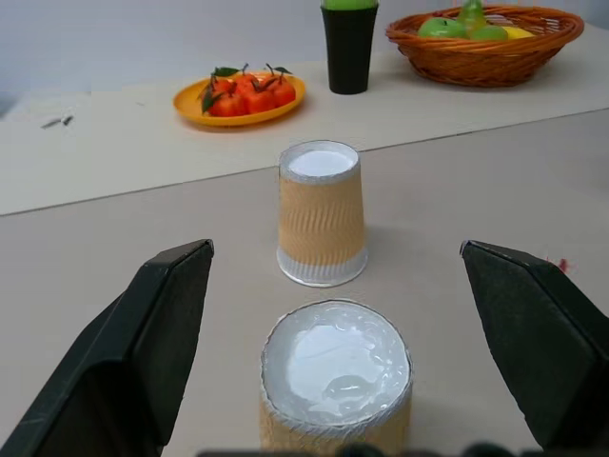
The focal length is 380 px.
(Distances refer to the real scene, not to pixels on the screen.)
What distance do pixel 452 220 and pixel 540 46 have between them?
1.129 ft

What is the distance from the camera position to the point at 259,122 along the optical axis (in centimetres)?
50.2

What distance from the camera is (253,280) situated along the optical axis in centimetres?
27.6

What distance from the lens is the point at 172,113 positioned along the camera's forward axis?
1.815 feet

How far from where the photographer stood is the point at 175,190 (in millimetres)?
382

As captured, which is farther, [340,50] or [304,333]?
[340,50]

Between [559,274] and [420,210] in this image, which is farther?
[420,210]

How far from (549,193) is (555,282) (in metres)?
0.322

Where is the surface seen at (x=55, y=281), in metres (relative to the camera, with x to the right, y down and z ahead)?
(-0.195, 0.040, 0.289)

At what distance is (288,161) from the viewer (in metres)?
0.245

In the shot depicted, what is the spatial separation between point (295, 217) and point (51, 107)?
23.08 inches

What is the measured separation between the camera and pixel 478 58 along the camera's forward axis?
1.658 feet

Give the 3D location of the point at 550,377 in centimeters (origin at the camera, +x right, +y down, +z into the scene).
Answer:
(4.5, 2.7, 6.8)

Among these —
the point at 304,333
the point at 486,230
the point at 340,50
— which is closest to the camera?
the point at 304,333

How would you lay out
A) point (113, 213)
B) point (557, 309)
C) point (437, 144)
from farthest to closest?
point (437, 144)
point (113, 213)
point (557, 309)

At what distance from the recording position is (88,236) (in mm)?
332

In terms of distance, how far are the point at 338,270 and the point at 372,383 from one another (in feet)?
0.464

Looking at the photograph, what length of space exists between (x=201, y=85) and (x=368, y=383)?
569 millimetres

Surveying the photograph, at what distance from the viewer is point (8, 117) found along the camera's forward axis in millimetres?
590

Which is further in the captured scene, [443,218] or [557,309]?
[443,218]

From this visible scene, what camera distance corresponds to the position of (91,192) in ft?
1.284

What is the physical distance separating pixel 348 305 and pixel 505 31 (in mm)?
617

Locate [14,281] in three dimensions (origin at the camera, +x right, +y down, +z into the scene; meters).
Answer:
(-0.229, 0.040, 0.291)
